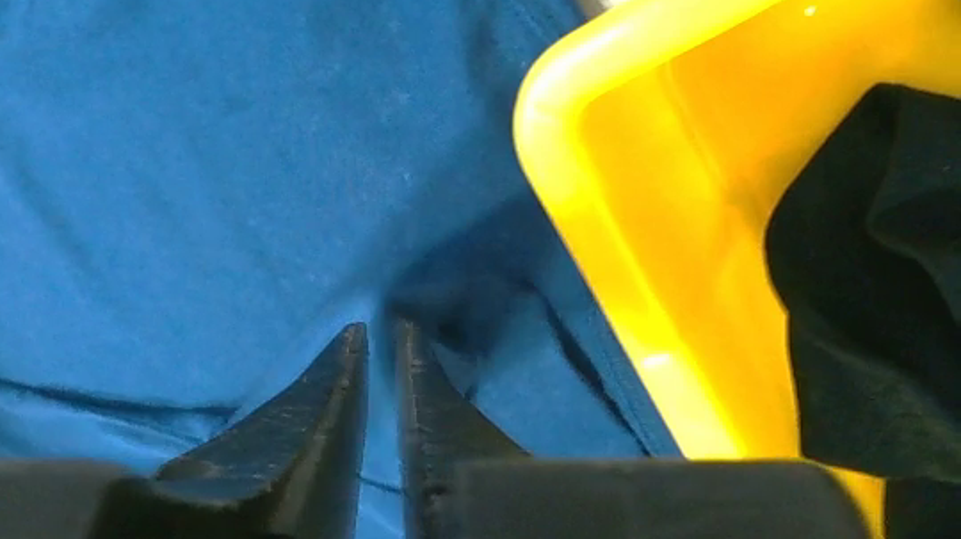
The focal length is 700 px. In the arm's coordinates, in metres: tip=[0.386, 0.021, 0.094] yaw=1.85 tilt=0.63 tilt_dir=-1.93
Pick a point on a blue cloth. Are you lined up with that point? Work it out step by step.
Blue cloth: at (187, 132)
Going straight down, the gripper lands at: (523, 205)
Gap right in the picture ≈ -0.135 m
Gap up in the picture ≈ -0.001 m
Picture right, in the arm's axes = (cos(yaw), sin(yaw)) = (cos(1.85), sin(1.85)) = (-0.276, 0.961)
Picture up, in the arm's axes = (-sin(yaw), cos(yaw)) = (-0.961, -0.276)
Move = gap right × picture right + gap up × picture up = -0.135 × (-0.276, 0.961) + (-0.001) × (-0.961, -0.276) = (0.038, -0.129) m
Target = tip + move = (0.386, 0.021) + (0.038, -0.129) = (0.424, -0.108) m
Length of the move = √(0.038² + (-0.129)²) = 0.134 m
Lined up (within 0.02 m)? 0.134 ≥ 0.02, so no
